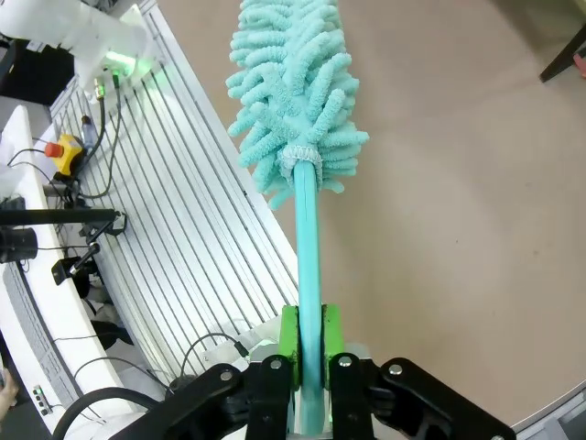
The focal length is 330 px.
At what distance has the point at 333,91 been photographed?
142mm

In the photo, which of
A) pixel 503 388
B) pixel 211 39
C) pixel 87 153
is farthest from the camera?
pixel 87 153

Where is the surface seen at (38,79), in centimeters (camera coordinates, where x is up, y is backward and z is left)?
(90.5, -145.7, 155.6)

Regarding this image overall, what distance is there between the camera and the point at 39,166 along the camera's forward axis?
67.2cm

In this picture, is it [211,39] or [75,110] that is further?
[75,110]

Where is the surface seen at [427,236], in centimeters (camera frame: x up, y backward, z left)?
(-1.1, -36.4, -15.8)

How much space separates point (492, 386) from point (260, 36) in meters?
0.460

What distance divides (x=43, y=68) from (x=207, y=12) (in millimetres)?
1783

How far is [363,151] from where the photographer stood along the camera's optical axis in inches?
15.02

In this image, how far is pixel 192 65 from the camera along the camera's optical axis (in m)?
0.445

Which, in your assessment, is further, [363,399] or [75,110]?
[75,110]

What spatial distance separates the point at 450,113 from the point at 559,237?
0.208 meters

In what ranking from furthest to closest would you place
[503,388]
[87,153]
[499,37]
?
[87,153], [503,388], [499,37]

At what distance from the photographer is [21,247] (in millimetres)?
609

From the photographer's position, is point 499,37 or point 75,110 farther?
point 75,110

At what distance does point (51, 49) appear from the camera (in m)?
1.362

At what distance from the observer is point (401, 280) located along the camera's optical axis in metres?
0.376

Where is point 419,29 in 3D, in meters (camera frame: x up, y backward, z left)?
(0.250, -0.347, -0.164)

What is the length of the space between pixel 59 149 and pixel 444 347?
87.5 centimetres

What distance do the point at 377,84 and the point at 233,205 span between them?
0.333m

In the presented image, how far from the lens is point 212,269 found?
60.9 centimetres

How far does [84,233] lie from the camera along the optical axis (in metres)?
0.596

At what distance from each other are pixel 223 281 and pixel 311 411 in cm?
50.1
